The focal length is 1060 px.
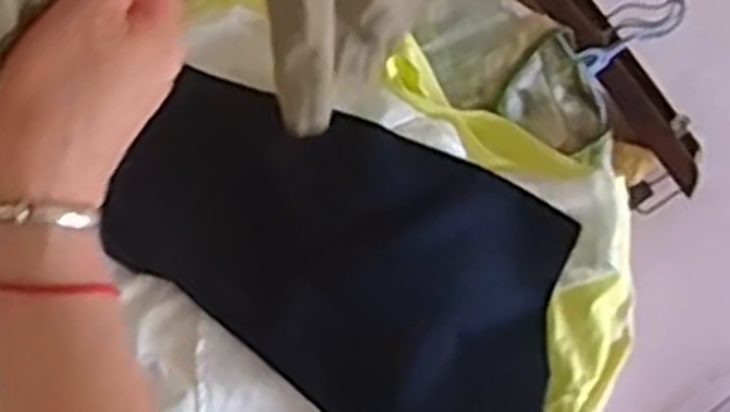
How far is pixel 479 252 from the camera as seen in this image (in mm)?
895

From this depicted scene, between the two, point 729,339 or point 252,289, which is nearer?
point 252,289

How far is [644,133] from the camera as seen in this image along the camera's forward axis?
100.8 centimetres

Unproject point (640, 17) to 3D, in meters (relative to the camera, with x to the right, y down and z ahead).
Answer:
(0.248, -0.171, 1.005)

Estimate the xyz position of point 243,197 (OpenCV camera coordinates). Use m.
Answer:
(-0.104, -0.007, 0.901)

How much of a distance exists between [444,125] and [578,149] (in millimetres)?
125

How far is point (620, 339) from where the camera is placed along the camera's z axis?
3.197ft

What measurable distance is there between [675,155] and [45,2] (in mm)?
752

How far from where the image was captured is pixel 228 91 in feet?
2.976

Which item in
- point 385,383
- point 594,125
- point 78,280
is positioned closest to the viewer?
point 78,280

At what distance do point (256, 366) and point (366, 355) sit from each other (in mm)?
92

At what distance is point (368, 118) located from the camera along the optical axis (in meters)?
0.906

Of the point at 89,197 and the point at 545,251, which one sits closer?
the point at 89,197

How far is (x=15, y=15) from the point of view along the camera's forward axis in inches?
13.56

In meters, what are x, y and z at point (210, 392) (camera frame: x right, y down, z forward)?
(-0.128, 0.155, 0.873)

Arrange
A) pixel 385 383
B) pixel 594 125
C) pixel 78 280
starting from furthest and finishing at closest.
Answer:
pixel 594 125
pixel 385 383
pixel 78 280

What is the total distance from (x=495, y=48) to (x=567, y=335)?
0.861ft

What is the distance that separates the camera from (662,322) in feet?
3.422

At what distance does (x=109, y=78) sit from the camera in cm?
35.2

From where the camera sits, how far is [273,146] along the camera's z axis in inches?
35.54

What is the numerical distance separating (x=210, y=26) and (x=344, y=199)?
19.6 centimetres

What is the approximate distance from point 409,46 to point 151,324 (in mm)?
320

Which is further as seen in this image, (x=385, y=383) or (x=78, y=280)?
(x=385, y=383)
